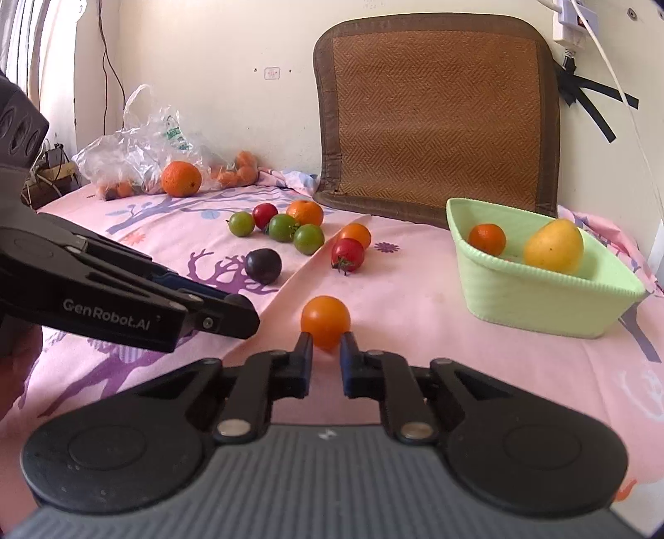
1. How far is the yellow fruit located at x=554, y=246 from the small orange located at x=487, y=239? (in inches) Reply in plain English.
The estimated distance from the small orange located at x=487, y=239 to the yellow fruit located at x=554, y=246 is 2.8 in.
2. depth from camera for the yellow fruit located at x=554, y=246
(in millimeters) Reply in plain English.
The range from the camera to the yellow fruit located at x=554, y=246 is 214 mm.
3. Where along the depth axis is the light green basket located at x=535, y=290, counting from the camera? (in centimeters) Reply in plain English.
The range from the camera to the light green basket located at x=535, y=290 is 16.5 cm.
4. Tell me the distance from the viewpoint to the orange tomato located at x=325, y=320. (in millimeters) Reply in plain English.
Along the camera's viewing axis, the orange tomato located at x=325, y=320 is 155 mm out.
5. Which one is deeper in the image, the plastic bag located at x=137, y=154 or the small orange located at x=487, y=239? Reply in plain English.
Between the small orange located at x=487, y=239 and the plastic bag located at x=137, y=154, the one lying at greater depth is the plastic bag.
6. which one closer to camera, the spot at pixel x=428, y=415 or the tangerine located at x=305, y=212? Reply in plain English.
When the spot at pixel x=428, y=415 and the tangerine located at x=305, y=212 are compared by distance to the camera, the closer is the spot at pixel x=428, y=415.
